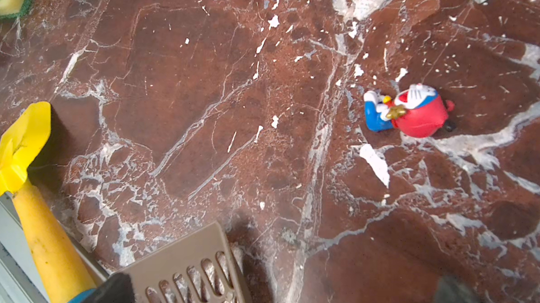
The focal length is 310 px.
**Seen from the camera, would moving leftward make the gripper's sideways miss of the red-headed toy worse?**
yes

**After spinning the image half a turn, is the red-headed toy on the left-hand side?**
yes

